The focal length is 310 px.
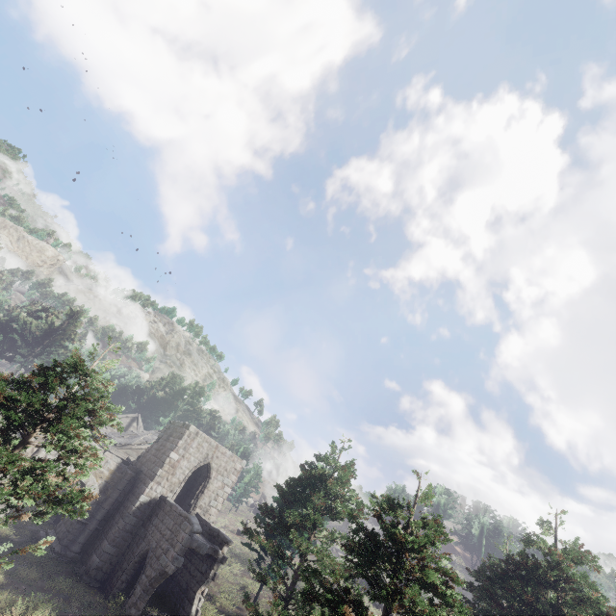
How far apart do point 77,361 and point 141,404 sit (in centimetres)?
5262

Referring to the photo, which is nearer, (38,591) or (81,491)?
(81,491)

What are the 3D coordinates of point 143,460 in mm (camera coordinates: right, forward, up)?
(-12829, 24078, -11926)

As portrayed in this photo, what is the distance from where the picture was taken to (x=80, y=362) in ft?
36.2

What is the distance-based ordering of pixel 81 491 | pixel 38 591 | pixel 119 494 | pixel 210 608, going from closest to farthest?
pixel 81 491 < pixel 38 591 < pixel 210 608 < pixel 119 494

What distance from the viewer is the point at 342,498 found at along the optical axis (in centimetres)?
1645

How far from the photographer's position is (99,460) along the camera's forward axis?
36.3ft

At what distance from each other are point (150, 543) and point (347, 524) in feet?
199

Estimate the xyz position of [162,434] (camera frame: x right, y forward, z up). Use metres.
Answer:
(-11.93, 25.20, -10.36)

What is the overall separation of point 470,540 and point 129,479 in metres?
82.3

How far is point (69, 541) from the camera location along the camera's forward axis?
19578 mm

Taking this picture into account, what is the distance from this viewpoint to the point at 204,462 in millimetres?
23375

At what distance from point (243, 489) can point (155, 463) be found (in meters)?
40.3

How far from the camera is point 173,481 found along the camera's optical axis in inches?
858

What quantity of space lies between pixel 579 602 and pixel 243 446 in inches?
2503

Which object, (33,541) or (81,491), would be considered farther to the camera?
(33,541)

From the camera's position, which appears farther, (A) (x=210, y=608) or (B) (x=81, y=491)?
(A) (x=210, y=608)

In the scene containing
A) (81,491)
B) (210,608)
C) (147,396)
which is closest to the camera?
(81,491)

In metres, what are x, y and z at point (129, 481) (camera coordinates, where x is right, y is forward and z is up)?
(-12.91, 22.27, -12.56)

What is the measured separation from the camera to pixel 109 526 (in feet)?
66.4

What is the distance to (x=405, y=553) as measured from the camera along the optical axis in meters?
8.64

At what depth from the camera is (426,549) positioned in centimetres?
892

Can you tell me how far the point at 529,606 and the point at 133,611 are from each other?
60.5ft
